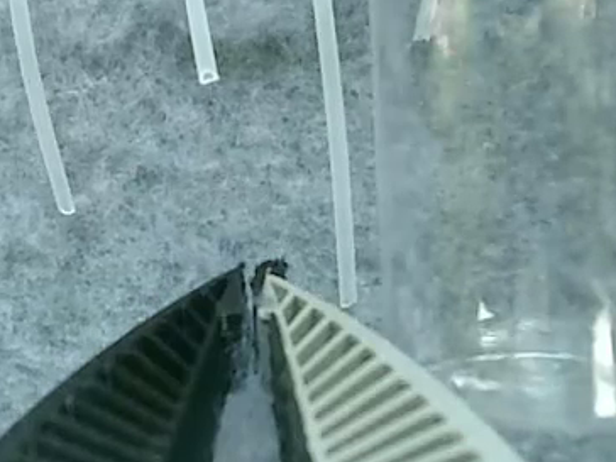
**Question:** Does the camera see the surface at (298, 320) at a greater distance than the surface at (11, 408)?
**Answer:** nope

**Question:** What is the depth value of the surface at (325, 44)? Round it.
**Answer:** 13 centimeters

**Question:** From the camera, how far is the surface at (117, 26)? Round it.
**Answer:** 14 centimeters

**Question:** What depth would a depth sensor at the camera report for the surface at (449, 97)? Round it.
**Answer:** 13 centimeters

**Question:** please estimate depth for the surface at (198, 225)
Round it.
**Answer:** 14 centimeters

**Question:** Guess how far the surface at (283, 139) is from the lens. Round it.
**Answer:** 13 centimeters

**Question:** How far is it from the surface at (449, 97) over to the surface at (298, 320)? Round it.
**Answer:** 5 centimeters

